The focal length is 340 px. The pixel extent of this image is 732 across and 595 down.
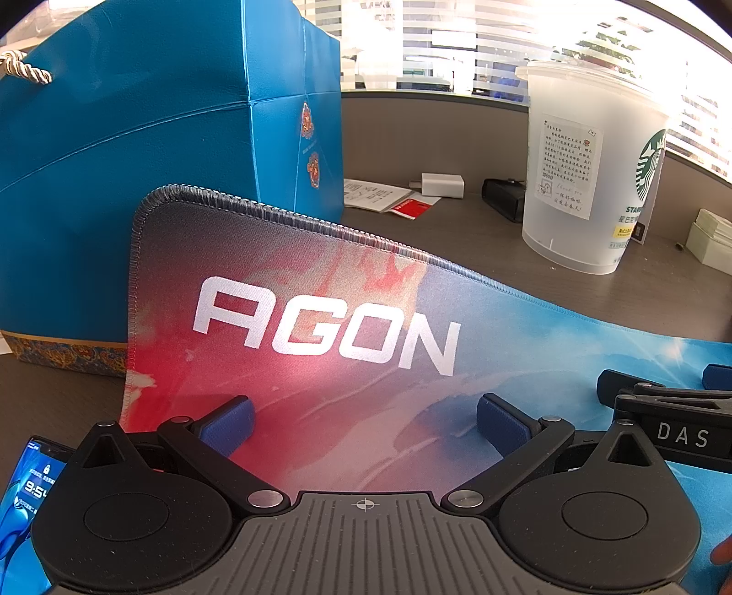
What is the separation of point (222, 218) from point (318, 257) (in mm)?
39

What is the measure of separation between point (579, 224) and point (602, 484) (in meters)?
0.256

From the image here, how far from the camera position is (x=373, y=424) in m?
0.153

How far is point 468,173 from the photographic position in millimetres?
412

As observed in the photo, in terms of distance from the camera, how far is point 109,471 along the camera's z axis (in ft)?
0.196

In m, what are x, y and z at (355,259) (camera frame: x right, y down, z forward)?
(-0.005, -0.023, 0.135)

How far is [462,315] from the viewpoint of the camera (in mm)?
178

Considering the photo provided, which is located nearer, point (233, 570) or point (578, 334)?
point (233, 570)

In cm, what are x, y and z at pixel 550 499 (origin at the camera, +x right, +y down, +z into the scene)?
(3.8, 3.8, 5.7)

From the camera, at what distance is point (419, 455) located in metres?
0.139

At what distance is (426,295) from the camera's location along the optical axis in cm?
16.7

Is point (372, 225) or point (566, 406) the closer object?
point (566, 406)

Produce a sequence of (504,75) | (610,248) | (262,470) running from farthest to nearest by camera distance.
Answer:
(504,75), (610,248), (262,470)

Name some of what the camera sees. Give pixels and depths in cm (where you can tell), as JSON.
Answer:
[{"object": "phone", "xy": [28, 494]}, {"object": "black case", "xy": [503, 199], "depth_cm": 35.3}, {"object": "mat", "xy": [298, 330], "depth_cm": 14.0}, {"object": "tall blue gift bag", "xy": [151, 151], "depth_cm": 9.0}]

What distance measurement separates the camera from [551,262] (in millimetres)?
280

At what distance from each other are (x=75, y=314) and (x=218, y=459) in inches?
5.65

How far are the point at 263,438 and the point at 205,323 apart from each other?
0.059 meters

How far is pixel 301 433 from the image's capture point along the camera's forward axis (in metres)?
0.148
